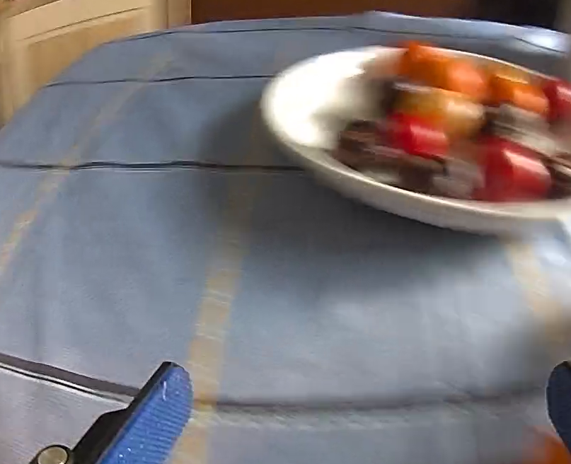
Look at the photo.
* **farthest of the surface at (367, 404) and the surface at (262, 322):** surface at (262, 322)
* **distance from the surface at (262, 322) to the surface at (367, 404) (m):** 0.06
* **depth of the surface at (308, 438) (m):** 0.15
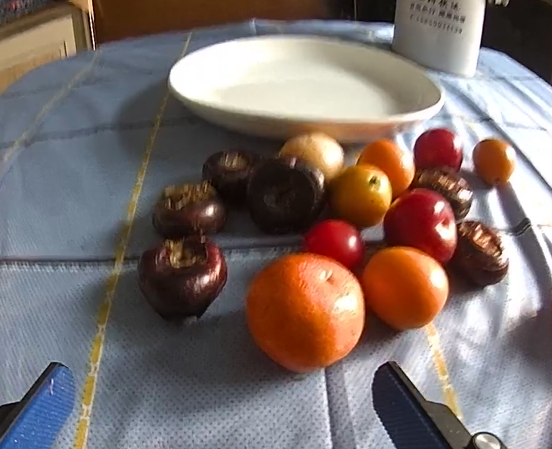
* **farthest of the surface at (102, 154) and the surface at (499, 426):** surface at (102, 154)
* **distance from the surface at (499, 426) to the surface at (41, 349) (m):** 0.22
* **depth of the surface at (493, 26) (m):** 1.07
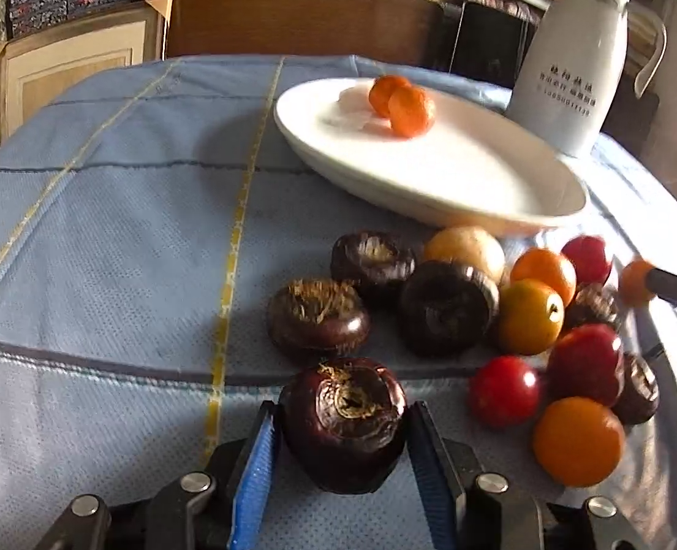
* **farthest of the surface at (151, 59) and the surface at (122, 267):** surface at (151, 59)
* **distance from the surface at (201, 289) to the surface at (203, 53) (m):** 1.10
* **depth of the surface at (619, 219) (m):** 0.33
